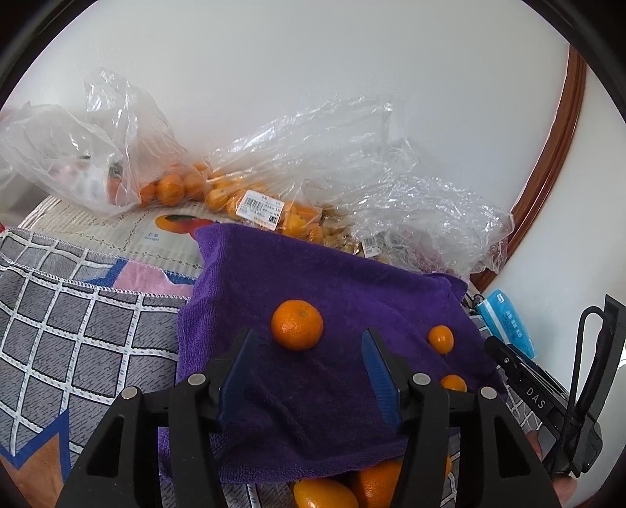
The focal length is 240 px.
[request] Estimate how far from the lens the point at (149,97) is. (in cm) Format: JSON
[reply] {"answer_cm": 15.1}
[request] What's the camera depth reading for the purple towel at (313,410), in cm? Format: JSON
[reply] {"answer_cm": 14.8}
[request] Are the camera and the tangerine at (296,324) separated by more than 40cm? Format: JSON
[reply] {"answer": false}
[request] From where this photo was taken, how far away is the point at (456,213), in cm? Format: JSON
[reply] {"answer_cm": 27.5}
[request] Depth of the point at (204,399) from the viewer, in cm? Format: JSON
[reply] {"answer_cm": 6.7}
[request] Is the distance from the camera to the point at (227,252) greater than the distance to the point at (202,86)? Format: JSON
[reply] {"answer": false}
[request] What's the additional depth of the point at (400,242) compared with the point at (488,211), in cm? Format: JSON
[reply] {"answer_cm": 9.6}
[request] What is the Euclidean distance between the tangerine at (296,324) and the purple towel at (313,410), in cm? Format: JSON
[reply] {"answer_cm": 6.4}
